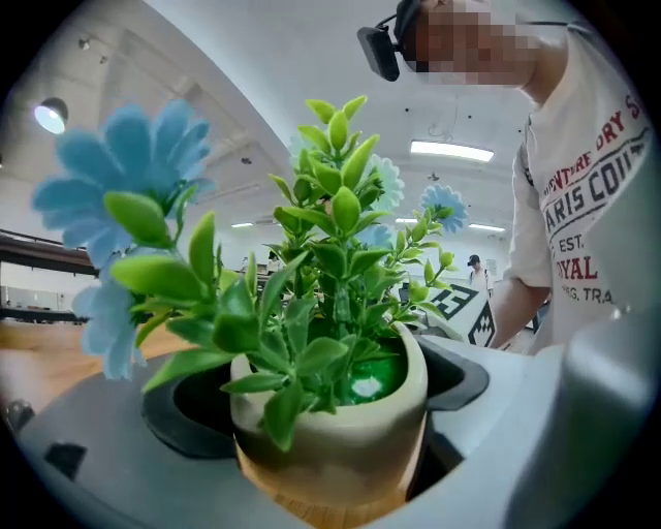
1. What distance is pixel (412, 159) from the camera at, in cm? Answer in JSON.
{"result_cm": 216.3}
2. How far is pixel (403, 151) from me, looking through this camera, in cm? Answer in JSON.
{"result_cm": 205.5}
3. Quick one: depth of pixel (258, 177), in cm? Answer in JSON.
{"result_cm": 333.3}
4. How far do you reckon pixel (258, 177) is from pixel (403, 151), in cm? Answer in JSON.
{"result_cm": 318.1}
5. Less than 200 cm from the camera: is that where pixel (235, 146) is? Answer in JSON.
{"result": false}
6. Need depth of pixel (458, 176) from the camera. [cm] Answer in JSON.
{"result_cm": 214.8}
